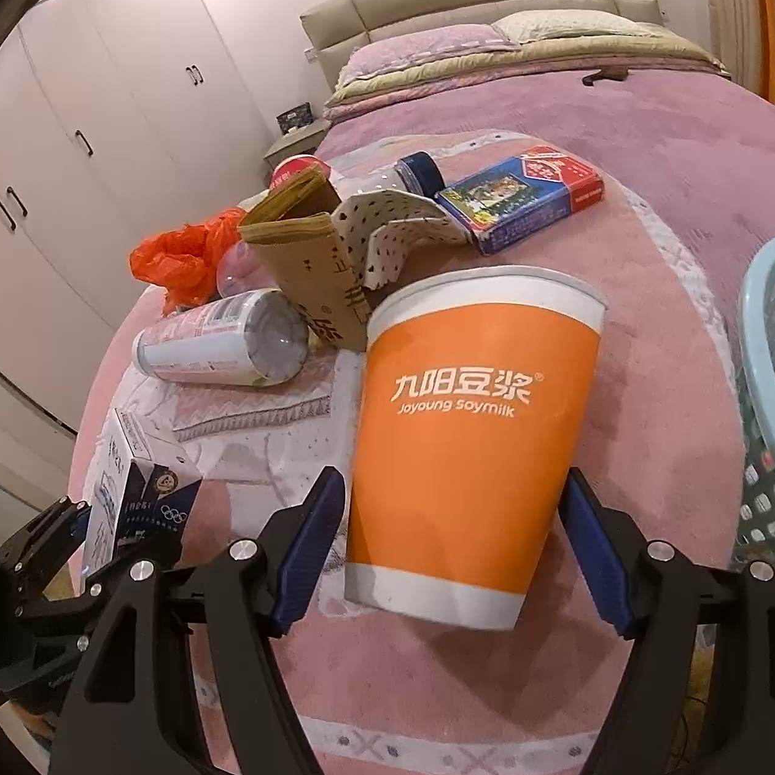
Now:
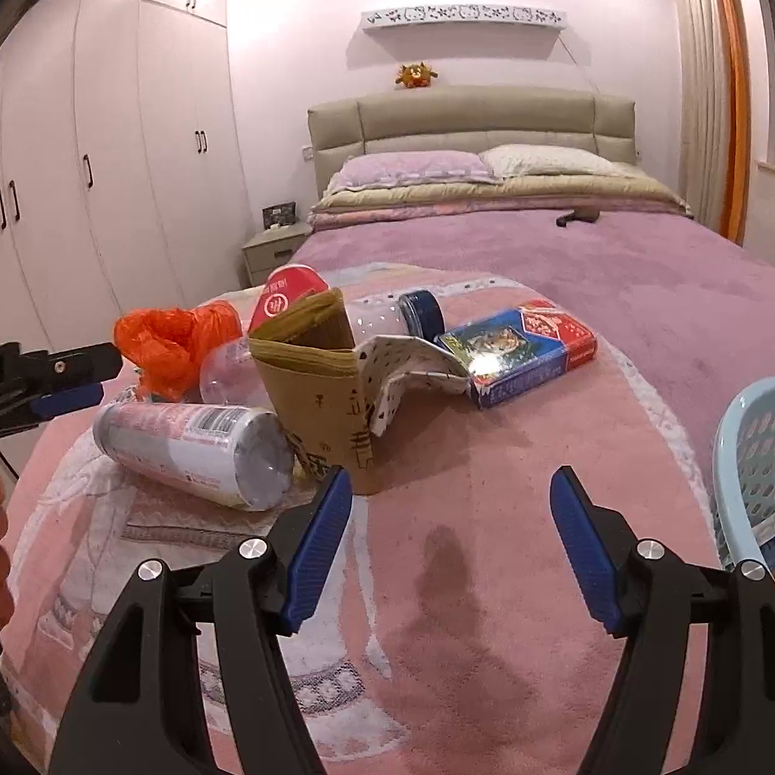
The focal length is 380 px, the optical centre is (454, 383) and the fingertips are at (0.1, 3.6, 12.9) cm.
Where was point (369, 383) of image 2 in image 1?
[361, 244]
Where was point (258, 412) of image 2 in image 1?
[264, 292]
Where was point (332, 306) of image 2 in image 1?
[313, 180]
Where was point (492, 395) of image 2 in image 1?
[494, 240]
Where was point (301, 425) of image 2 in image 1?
[301, 294]
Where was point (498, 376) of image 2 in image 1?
[497, 220]
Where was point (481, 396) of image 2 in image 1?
[481, 241]
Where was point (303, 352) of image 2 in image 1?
[283, 225]
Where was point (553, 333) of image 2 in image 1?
[555, 175]
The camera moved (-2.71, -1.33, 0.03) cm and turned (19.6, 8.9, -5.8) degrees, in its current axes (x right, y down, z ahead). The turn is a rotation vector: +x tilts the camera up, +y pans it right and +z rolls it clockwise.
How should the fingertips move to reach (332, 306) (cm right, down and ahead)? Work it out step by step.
Same point in image 1: (313, 180)
Lens distortion: too large to triangulate
Depth ≈ 15.9 cm
Right of the camera ≈ -5.4 cm
Down from the camera ≈ -3.4 cm
Offset = (right, down, depth) - fingertips = (-5.4, -3.4, 15.9) - (0.1, 3.6, 12.9) = (-5.5, -7.0, 3.0) cm
If I closed now, would that point be between the fingertips? no
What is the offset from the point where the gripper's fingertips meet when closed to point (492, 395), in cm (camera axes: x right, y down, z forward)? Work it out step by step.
Same point in image 1: (494, 240)
Lens distortion: small
Without the rotation = (494, 240) rotated by (-19.6, -8.9, 5.8) degrees = (441, 378)
Parallax in x = 441 - 492 = -51 px
Pixels from centre = 441 - 454 = -13 px
Depth = (focal length * move right - pixels from centre * move ahead) / parallax = (380 * (-2.71) - (-13) * 0.03) / (-51) = (-1029.8 - (-0.39)) / (-51) = -1029.41 / (-51) = 20.2 cm
Right of the camera = (x - centre x) * depth / focal length = (492 - 454) * 20.2 / 380 = 2.0 cm
Down from the camera = (y - centre y) * depth / focal length = (395 - 383) * 20.2 / 380 = 0.6 cm
Offset = (right, down, depth) - fingertips = (2.0, 0.6, 20.2) - (0.1, 3.6, 12.9) = (1.9, -3.0, 7.3) cm
If I closed now, would that point be between the fingertips? no
